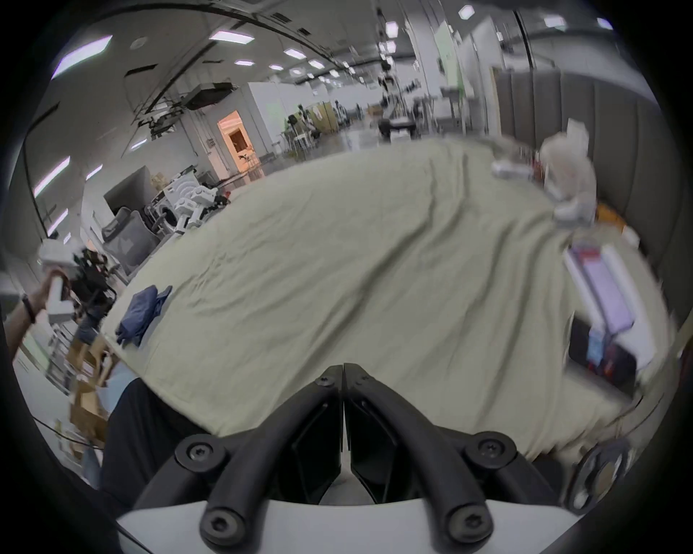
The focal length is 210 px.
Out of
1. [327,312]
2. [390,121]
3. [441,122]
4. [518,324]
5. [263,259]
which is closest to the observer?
[518,324]

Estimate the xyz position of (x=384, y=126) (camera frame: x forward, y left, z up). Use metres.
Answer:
(3.118, -0.706, 2.821)

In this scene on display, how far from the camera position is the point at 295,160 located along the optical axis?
429.0 cm

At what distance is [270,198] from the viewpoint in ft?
2.232

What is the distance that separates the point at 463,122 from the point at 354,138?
2.719 m

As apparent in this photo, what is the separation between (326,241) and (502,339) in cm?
30.5

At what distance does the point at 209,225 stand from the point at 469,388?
98.6 cm

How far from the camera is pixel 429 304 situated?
22.0cm

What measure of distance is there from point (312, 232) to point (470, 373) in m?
0.356

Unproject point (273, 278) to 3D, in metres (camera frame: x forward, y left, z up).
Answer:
(0.329, 0.122, -0.002)

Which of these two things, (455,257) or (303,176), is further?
(303,176)

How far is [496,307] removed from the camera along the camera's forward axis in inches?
7.44

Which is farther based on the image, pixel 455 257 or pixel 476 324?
pixel 455 257

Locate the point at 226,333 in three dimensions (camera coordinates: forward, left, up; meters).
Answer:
(0.269, 0.182, -0.085)

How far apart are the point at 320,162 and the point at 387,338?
94.3 cm

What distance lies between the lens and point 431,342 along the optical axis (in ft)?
0.624

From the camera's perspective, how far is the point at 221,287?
36.0cm

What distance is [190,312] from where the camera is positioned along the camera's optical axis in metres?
0.334

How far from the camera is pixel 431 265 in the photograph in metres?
0.257

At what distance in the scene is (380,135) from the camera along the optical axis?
12.284 ft

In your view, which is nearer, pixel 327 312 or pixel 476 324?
pixel 476 324

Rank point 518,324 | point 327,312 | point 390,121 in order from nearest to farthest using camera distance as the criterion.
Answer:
1. point 518,324
2. point 327,312
3. point 390,121

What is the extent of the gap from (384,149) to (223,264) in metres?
0.772
